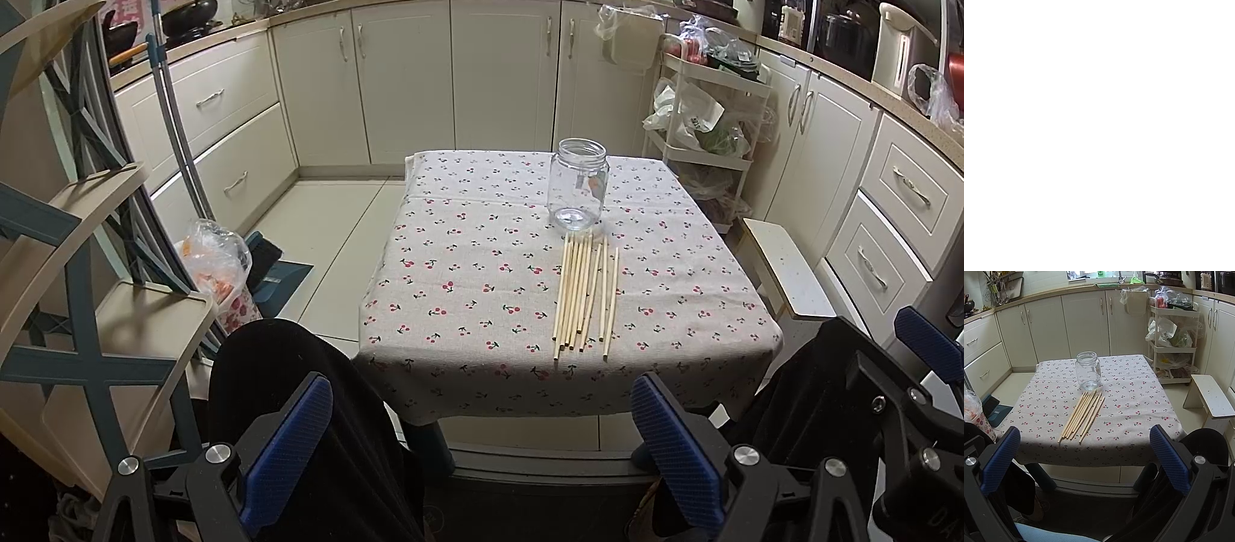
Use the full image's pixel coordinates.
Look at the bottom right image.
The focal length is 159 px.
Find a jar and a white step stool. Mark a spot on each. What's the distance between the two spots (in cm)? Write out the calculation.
Jar: pixel (1088, 371), depth ≈ 51.4 cm
White step stool: pixel (1210, 400), depth ≈ 62.5 cm
Offset in the image plane ≈ 64.7 cm
Depth offset = 62.5 − 51.4 = 11.1 cm
Straight-line distance = √(offset in the image plane² + depth offset²) = √(64.7² + 11.1²) = 65.6 cm
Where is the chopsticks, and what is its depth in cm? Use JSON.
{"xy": [1084, 416], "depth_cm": 44.6}
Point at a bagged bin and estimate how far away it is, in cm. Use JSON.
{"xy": [974, 412], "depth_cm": 74.0}
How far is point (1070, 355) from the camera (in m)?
1.50
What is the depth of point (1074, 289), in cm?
113.4
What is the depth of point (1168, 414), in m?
0.39
